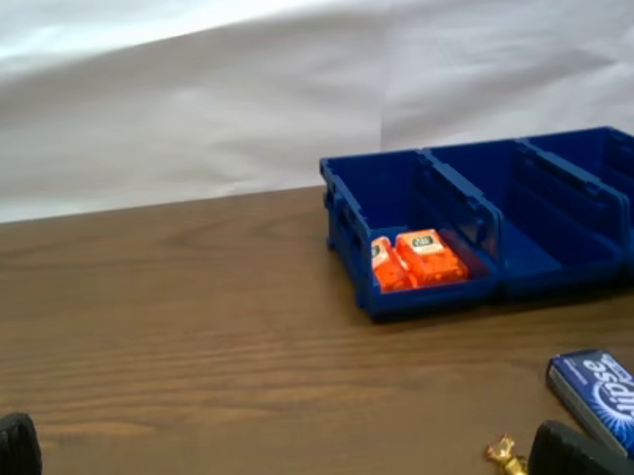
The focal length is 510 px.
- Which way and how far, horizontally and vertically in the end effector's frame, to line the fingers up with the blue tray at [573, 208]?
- To center the blue tray at [573, 208] on the tool axis, the gripper moves 228 mm to the right and 75 mm down.
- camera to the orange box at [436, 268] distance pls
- Close to 398 mm.
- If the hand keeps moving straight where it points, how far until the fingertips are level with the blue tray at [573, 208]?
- Around 344 mm forward.
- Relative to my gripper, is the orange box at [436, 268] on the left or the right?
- Right for the orange box at [436, 268].
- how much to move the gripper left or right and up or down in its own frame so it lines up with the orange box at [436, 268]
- Move the gripper 108 mm to the right and 108 mm down.
